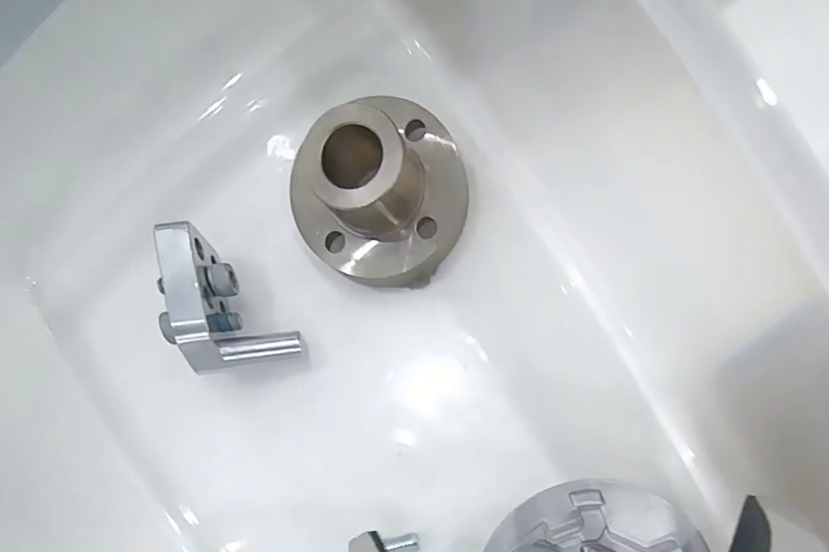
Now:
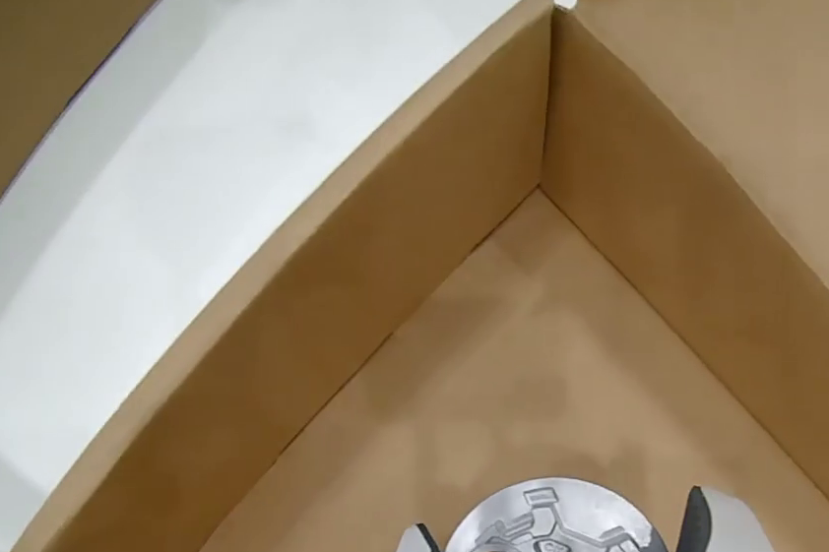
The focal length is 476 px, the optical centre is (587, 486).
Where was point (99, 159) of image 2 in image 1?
out of view
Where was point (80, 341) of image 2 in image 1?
[745, 109]
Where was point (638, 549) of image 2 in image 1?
moved
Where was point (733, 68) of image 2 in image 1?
out of view
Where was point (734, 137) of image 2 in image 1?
out of view
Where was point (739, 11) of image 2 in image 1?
out of view
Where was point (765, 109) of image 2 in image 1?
out of view
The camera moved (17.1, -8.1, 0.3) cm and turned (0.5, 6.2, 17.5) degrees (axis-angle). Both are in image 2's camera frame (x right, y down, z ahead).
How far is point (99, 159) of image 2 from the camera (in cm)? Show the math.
In image 1: out of view, so can't triangulate
Depth ≈ 14.7 cm
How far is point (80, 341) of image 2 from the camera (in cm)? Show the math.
In image 1: (745, 109)
Lens distortion: too large to triangulate
Depth ≈ 15.1 cm
